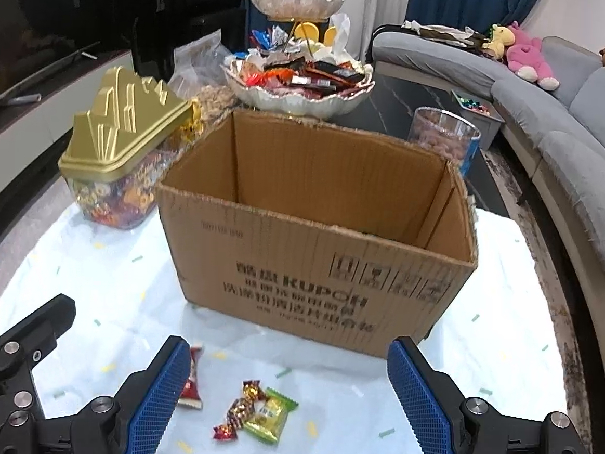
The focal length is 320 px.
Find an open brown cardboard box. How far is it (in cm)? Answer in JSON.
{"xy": [316, 258], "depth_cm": 21.2}
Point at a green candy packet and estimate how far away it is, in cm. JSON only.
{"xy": [272, 417], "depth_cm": 24.0}
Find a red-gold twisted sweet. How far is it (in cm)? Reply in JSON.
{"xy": [239, 409], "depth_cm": 23.9}
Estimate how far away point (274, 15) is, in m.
0.492
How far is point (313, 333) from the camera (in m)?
0.286
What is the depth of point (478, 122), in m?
1.374
